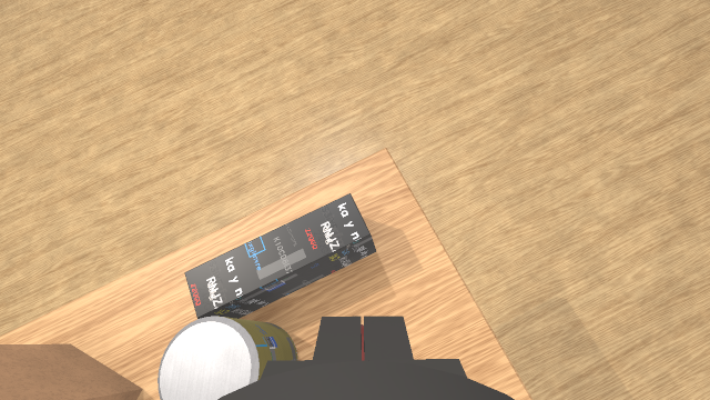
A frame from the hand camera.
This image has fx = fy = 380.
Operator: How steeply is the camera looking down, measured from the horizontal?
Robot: 69 degrees.
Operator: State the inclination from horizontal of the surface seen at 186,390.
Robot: 0 degrees.
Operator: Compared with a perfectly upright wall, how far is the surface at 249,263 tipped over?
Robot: 90 degrees.
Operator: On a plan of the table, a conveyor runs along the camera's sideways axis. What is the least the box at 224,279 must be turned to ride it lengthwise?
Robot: 25 degrees.
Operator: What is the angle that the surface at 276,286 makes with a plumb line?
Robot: 1 degree.
